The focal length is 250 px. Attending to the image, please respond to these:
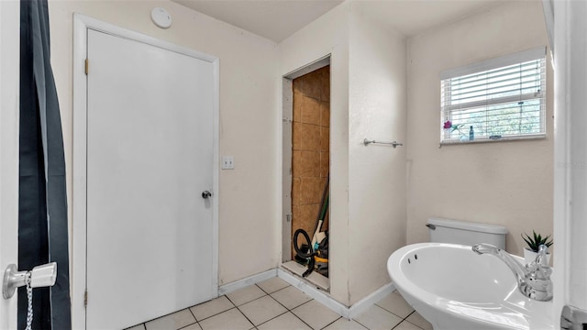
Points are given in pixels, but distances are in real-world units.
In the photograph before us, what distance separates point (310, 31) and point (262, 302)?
2.29 metres

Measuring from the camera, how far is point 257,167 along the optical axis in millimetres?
2328

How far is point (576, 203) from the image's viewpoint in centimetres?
30

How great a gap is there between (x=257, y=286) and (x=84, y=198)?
1.50m

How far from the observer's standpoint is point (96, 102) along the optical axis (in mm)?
1555

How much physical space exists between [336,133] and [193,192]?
1214 mm

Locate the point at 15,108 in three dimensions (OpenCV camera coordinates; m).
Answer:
(-0.52, -0.10, 0.46)

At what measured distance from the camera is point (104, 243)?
1.58 meters

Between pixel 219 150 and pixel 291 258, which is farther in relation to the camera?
pixel 291 258

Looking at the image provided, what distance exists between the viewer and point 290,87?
250 cm

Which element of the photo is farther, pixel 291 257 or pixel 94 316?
pixel 291 257

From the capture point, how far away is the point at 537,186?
1.67 m

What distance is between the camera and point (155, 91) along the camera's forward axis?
1757mm

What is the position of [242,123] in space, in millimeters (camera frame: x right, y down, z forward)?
(-456, -374, 2217)

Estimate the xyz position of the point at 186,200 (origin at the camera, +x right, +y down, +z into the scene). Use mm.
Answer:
(-823, 272, 1907)

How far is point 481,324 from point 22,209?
1.24 metres

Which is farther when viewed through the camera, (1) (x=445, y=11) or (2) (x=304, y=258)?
(2) (x=304, y=258)

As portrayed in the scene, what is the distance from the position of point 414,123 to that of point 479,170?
0.65m

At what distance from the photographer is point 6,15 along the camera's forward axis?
16.5 inches

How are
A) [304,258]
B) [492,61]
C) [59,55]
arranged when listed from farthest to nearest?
[304,258], [492,61], [59,55]

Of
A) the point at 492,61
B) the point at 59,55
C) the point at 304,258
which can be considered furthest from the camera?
the point at 304,258

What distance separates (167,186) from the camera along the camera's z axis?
1816mm

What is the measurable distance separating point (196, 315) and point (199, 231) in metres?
0.60
